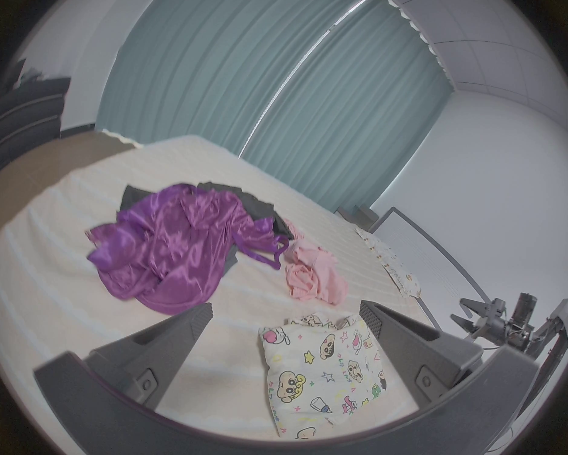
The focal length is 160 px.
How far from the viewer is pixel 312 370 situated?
7.45 inches

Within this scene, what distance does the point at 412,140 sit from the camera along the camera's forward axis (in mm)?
1405

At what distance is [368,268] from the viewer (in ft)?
2.769

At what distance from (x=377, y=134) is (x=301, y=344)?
1897 millimetres

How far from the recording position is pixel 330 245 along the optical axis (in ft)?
2.519

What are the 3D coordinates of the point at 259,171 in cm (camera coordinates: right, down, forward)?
(-18.3, -41.3, 111.5)

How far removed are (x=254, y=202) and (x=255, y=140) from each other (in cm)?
113.6

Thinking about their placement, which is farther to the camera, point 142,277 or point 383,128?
point 383,128

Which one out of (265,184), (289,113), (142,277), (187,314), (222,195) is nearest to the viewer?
(187,314)

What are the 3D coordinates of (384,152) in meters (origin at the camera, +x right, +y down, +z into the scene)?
(1.132, -0.845, 1.492)

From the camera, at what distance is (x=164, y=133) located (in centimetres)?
107.8

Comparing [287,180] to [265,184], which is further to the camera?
[287,180]

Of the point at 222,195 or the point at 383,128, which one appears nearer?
the point at 222,195

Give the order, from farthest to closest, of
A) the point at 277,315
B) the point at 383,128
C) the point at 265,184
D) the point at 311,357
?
the point at 383,128 → the point at 265,184 → the point at 277,315 → the point at 311,357

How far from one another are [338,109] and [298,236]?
4.514 feet

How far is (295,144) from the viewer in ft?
4.478

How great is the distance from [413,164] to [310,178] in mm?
1309

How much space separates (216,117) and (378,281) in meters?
1.687

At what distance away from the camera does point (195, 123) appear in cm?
110.1

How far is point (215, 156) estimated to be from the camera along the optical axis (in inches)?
32.26

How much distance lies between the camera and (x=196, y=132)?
1143 millimetres

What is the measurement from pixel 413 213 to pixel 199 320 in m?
1.882

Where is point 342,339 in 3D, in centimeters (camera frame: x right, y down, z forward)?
(11.8, 22.6, 26.7)
